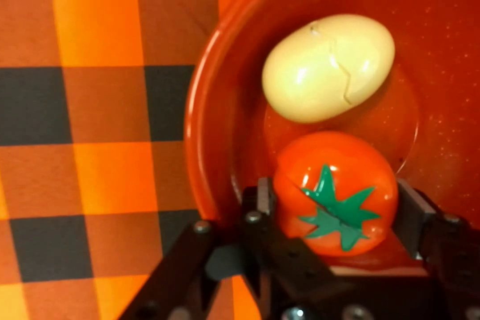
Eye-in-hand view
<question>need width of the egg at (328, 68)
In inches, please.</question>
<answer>approximately 1.7in</answer>
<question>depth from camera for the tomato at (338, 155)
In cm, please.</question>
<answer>approximately 14.3cm</answer>
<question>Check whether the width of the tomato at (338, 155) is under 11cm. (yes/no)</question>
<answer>yes</answer>
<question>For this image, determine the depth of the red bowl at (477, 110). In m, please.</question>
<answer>approximately 0.161m</answer>
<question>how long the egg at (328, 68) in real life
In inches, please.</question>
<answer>approximately 2.4in</answer>
